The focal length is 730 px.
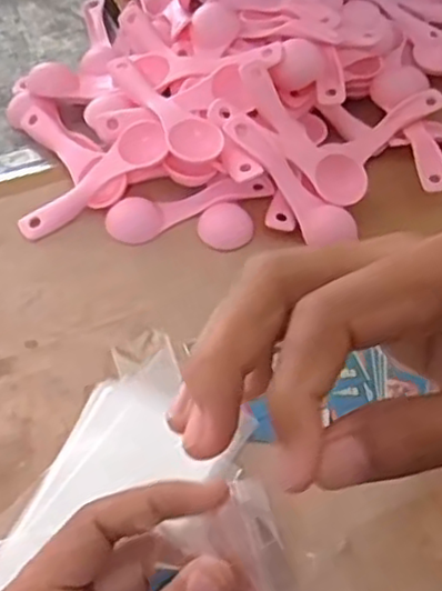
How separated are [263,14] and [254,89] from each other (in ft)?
0.279

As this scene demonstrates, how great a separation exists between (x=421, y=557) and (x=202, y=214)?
0.248 meters

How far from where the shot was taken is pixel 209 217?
47.7cm

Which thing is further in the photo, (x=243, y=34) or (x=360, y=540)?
(x=243, y=34)

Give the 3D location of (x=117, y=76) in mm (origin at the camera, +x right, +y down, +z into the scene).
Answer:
(-71, -150, 507)

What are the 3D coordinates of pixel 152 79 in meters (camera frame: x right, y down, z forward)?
(-0.047, -0.151, 0.518)

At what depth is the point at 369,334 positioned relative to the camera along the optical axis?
0.633 ft

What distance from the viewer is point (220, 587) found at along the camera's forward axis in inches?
9.39

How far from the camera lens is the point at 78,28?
612 millimetres

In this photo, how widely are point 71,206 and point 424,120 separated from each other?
0.249 m

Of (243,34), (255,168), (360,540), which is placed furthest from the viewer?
(243,34)

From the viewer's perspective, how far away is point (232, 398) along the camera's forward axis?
0.200 meters

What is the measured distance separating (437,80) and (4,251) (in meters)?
0.349

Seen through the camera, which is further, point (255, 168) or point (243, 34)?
point (243, 34)

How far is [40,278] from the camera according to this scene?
0.450m

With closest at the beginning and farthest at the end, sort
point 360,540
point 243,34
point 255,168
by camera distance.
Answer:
point 360,540 < point 255,168 < point 243,34

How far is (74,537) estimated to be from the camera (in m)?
0.255

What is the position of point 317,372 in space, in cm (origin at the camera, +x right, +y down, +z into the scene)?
(2.5, 2.0, 18.9)

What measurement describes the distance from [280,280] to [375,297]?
28 mm

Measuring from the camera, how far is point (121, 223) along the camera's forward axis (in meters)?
0.471

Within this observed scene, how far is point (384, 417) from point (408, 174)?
0.323 meters

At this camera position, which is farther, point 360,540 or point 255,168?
point 255,168

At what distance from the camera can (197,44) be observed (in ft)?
1.713
